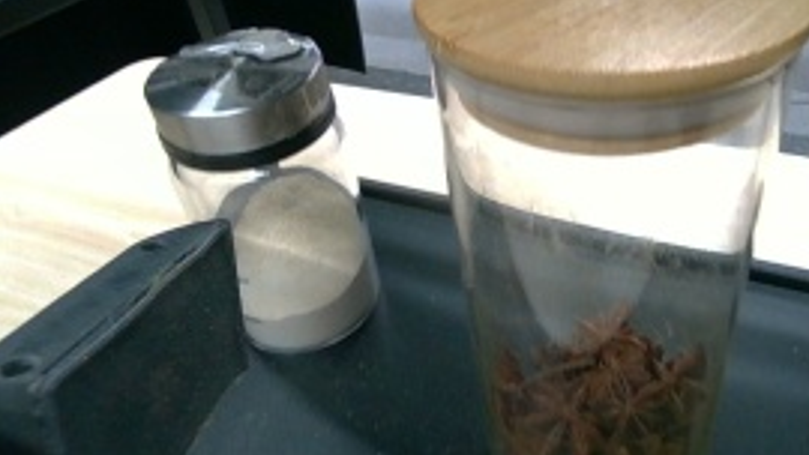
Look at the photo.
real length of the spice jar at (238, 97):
11.6 cm
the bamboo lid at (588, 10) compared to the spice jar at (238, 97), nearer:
the bamboo lid
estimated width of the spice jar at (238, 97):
5.2 cm
